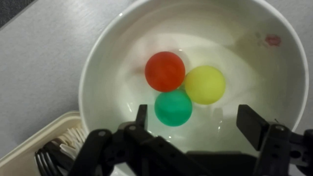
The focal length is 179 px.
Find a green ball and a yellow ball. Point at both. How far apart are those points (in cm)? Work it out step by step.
Green ball: pixel (173, 107), depth ~ 18.9 cm
Yellow ball: pixel (205, 84), depth ~ 18.1 cm
Gap in the image plane ~ 4.0 cm
Depth gap = 18.9 - 18.1 = 0.8 cm
Distance = sqrt(gap in the image plane**2 + depth gap**2) = sqrt(4.0**2 + 0.8**2) = 4.1 cm
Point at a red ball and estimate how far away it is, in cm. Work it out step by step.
Position in the image: (165, 71)
Edges: (144, 71), (185, 71)
Size in the image = 185 - 144 = 41 px
Actual size ~ 4.2 cm
Distance from the camera = focal length * actual size / size in the image = 179 * 4.2 / 41 = 18.3 cm
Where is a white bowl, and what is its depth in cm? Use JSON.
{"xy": [98, 80], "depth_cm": 15.3}
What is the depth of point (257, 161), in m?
0.079
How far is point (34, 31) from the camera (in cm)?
19.0
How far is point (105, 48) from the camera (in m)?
0.133
